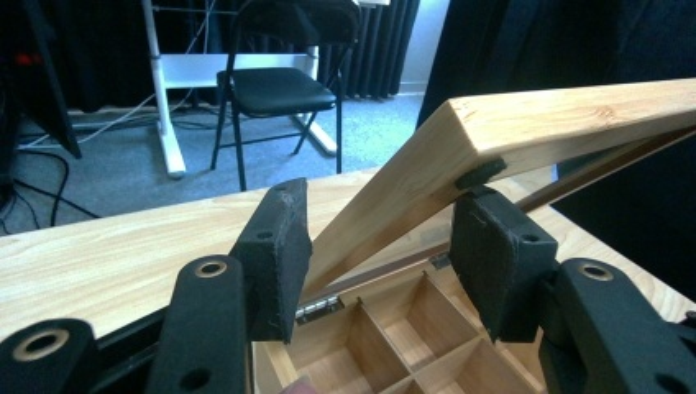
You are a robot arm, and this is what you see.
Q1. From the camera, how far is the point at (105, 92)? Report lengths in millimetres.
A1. 1781 millimetres

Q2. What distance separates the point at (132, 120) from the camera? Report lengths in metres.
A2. 1.759 metres

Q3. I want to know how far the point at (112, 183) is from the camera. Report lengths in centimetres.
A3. 137.6 centimetres

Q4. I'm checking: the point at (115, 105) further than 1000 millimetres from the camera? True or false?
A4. True

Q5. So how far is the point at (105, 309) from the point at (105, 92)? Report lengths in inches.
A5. 74.0 inches

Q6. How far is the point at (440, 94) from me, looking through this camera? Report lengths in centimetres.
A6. 143.4 centimetres

